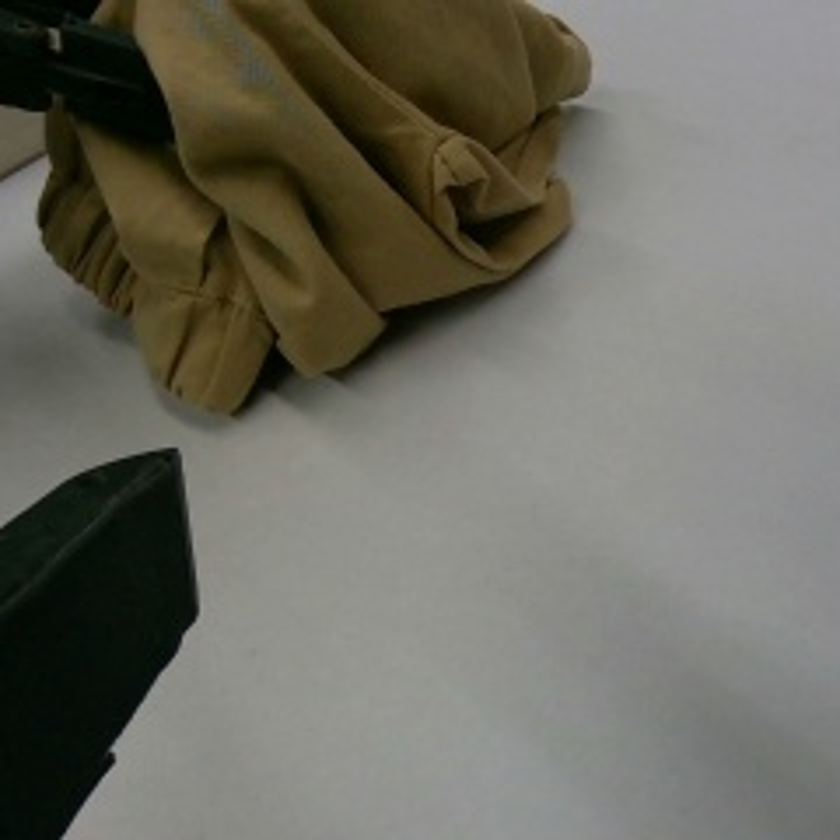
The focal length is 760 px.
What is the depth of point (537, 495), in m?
0.19
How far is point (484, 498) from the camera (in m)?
0.20
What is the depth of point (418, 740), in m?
0.16
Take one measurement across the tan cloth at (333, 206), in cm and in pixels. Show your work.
Physical span: about 17.8 cm
Edge pixels: (43, 206), (568, 206)
Span in pixels = 568 - 43 = 525 px
